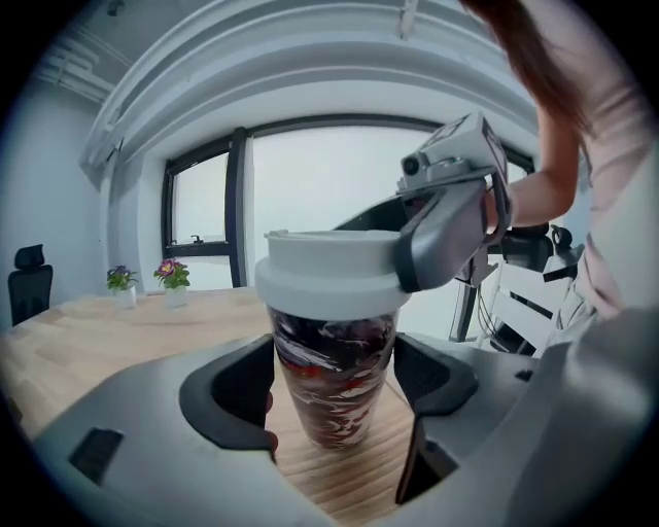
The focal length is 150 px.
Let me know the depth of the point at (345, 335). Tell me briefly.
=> About 71 millimetres.
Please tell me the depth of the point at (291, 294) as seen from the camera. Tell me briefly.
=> That's 69 millimetres.
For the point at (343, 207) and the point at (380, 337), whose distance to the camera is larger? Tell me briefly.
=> The point at (343, 207) is the farther one.
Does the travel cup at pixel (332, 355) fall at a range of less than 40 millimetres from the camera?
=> No.
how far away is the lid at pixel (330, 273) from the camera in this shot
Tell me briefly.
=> Roughly 67 millimetres from the viewpoint.
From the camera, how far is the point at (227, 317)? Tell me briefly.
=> Depth: 334 millimetres.
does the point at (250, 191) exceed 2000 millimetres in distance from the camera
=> No.
